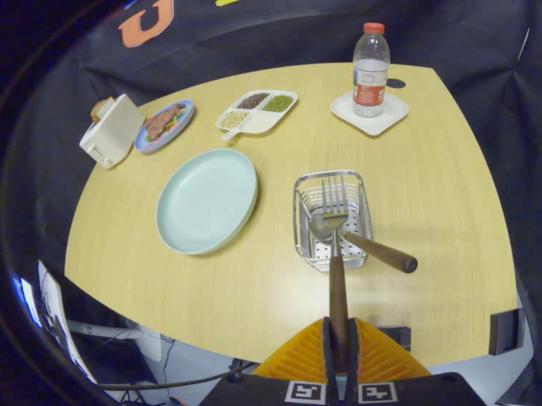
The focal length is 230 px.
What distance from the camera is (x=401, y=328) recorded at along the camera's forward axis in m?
0.19

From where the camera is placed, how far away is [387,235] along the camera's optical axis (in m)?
0.28

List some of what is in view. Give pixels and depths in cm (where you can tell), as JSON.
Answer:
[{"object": "white toaster", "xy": [111, 131]}, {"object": "plate", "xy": [206, 201], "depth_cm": 40.5}, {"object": "divided dish", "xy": [257, 111], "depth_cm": 48.7}, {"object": "wire cutlery holder", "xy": [309, 203]}, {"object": "wooden table", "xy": [430, 192], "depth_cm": 29.0}, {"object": "white square coaster", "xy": [394, 115], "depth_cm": 37.9}]

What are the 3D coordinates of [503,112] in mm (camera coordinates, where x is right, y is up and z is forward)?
(764, 421, 447)

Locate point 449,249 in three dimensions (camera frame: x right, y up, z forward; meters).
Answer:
(0.235, -0.072, 0.240)

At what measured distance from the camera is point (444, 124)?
0.34 metres

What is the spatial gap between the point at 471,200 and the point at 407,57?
2.153 ft

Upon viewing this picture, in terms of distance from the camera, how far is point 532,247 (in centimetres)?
39.4

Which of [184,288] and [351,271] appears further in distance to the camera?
[184,288]

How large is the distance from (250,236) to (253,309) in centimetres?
12.2

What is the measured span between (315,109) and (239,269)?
1.260 feet

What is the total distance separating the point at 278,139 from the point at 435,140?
29.6 centimetres

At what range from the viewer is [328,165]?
1.225 feet

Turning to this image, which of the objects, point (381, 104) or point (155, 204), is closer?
point (381, 104)

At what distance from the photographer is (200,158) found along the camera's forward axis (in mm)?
438

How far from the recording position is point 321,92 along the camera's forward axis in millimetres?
490

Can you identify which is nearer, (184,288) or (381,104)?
(184,288)

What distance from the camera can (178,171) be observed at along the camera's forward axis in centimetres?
43.5
